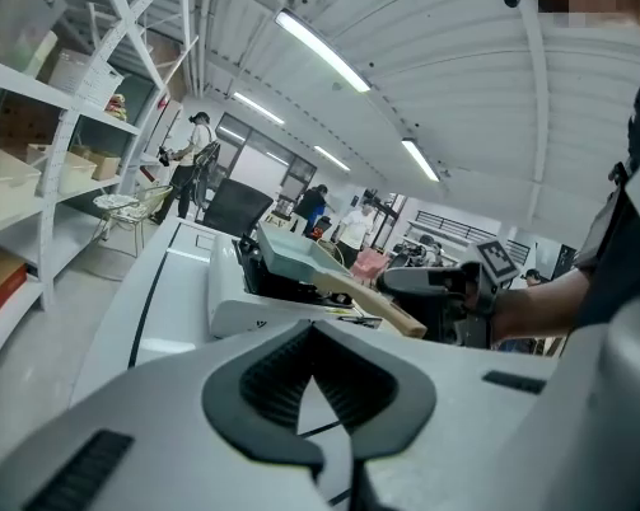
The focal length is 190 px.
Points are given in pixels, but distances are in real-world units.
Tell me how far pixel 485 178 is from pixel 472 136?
0.993 metres

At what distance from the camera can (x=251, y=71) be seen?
226.4cm

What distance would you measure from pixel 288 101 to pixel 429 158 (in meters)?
2.849

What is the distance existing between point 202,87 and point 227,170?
1980 mm

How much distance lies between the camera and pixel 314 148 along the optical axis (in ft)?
14.318

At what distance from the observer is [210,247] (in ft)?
1.596

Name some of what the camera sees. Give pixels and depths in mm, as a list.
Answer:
- pan (289, 247): 463 mm
- handle (372, 303): 183 mm

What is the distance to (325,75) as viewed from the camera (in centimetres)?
194.0

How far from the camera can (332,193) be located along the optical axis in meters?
4.653

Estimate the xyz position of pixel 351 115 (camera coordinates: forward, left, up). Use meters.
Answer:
(2.698, -0.563, 2.345)

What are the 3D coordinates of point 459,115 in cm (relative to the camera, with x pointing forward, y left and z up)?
(163.2, -169.9, 160.5)

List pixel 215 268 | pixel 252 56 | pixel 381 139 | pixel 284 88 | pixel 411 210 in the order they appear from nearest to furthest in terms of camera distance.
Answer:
pixel 215 268 → pixel 252 56 → pixel 284 88 → pixel 381 139 → pixel 411 210

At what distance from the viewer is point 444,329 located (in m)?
0.217

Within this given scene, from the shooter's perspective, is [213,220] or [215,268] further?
[213,220]

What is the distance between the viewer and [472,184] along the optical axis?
2.890 metres

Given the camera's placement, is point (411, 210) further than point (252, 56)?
Yes

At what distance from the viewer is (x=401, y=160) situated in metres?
3.531

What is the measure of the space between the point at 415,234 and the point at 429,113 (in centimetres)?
273.6
